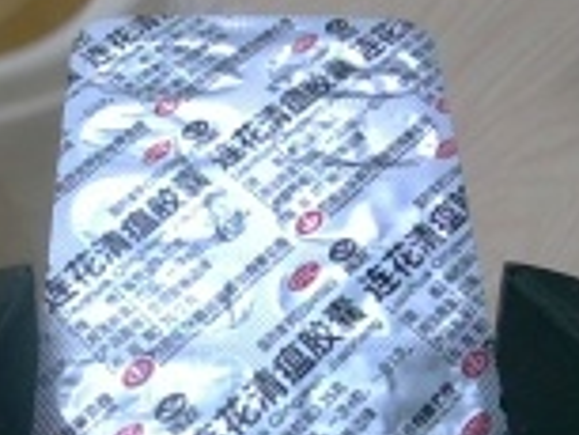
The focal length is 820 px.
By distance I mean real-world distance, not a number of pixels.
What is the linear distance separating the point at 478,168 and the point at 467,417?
307 millimetres

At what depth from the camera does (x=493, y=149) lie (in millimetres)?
407

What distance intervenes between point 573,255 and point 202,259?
287 millimetres

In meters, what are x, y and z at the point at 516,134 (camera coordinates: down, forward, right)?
(-0.040, 0.419, 0.108)

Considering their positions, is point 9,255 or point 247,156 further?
point 9,255

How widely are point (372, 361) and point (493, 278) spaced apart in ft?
0.833

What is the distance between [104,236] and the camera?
10.8cm

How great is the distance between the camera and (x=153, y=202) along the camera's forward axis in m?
0.112

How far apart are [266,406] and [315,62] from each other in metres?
0.061

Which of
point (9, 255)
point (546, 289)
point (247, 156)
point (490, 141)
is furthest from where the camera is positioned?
point (490, 141)

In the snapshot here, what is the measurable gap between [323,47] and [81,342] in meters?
0.066

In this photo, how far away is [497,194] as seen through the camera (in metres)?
0.383

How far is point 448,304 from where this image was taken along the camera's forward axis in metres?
0.106

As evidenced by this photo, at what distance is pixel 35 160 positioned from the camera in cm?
16.6

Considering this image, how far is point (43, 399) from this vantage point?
93 mm

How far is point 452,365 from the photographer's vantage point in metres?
0.101

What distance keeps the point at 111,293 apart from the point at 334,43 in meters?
0.060

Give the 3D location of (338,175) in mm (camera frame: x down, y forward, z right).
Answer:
(-6, 118, 7)

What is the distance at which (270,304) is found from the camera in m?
0.103

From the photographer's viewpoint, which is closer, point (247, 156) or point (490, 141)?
point (247, 156)

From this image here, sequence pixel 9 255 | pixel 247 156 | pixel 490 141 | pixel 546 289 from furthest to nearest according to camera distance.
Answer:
1. pixel 490 141
2. pixel 9 255
3. pixel 247 156
4. pixel 546 289

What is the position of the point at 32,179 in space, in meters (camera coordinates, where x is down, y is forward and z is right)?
(-0.008, 0.171, -0.055)

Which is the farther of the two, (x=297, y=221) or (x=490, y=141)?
(x=490, y=141)
